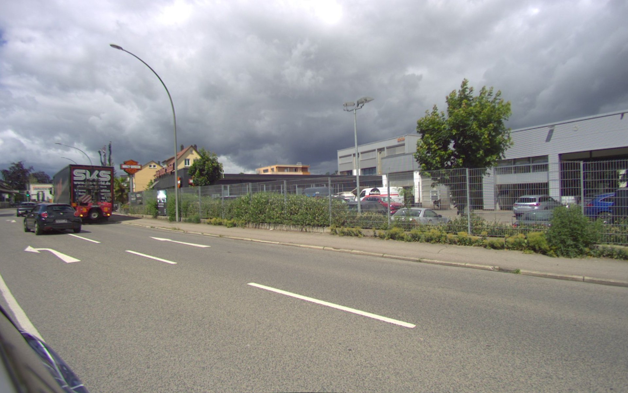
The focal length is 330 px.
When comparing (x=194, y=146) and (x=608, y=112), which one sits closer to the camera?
(x=608, y=112)

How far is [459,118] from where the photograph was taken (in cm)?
1059

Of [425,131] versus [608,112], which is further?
[608,112]

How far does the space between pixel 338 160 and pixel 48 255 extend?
219ft

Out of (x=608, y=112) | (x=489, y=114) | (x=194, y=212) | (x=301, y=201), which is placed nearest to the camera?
(x=489, y=114)

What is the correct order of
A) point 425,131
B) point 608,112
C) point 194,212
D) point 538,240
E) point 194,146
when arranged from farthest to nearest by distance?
point 194,146 → point 608,112 → point 194,212 → point 425,131 → point 538,240

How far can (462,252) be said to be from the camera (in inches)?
324

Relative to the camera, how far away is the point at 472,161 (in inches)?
435

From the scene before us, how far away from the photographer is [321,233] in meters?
12.7

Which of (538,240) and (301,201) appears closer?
(538,240)

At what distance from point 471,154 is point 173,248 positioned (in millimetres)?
10132

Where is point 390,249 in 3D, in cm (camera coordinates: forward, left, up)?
(923, -230, -148)

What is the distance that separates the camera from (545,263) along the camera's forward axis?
6883 millimetres

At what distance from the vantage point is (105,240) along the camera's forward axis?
12.6 meters

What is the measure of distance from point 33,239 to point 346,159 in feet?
203

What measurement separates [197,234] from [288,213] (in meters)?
4.36

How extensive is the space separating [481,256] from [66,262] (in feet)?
32.9

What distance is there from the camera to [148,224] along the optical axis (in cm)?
2112

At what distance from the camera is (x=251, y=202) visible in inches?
624

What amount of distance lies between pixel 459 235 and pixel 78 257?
1051cm

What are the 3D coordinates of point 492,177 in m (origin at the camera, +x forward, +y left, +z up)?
(8.96, -5.03, 0.48)

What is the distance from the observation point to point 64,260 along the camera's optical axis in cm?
824

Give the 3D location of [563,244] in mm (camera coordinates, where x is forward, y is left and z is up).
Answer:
(7555, -5880, -1109)
